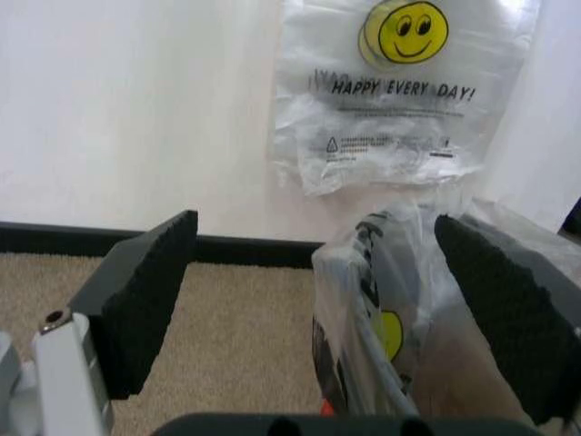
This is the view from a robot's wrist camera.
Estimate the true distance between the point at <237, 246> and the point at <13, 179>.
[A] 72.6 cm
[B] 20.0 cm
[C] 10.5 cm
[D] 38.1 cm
D
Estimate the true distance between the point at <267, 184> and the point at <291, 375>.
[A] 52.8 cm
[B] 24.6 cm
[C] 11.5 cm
B
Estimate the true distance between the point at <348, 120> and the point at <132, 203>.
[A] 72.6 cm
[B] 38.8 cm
B
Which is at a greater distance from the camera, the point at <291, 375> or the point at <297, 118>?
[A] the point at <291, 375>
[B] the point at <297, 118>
A
